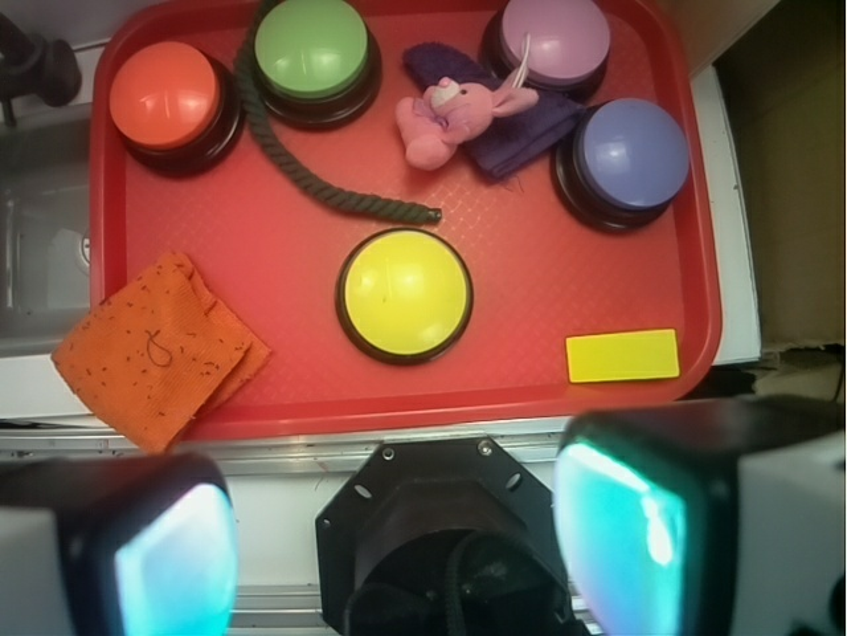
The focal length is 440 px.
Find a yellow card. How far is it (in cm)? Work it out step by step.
Location: (624, 357)
Edge pixels: (566, 361), (677, 353)
Size in pixels = √((677 − 566)² + (361 − 353)²) = 111 px
Physical size ≈ 7.1 cm
Distance from the camera = focal length × physical size ÷ size in pixels = 440 × 7.1 ÷ 111 = 28.1 cm
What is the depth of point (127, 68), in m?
0.256
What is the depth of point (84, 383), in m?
0.250
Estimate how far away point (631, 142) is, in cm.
26.2
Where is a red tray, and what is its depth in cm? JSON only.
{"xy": [530, 305], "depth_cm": 28.7}
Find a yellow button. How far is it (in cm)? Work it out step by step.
Location: (404, 294)
Edge pixels: (336, 296), (473, 296)
Size in pixels = 473 − 336 = 137 px
Physical size ≈ 8.2 cm
Distance from the camera = focal length × physical size ÷ size in pixels = 440 × 8.2 ÷ 137 = 26.3 cm
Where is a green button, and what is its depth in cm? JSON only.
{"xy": [314, 47], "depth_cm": 25.8}
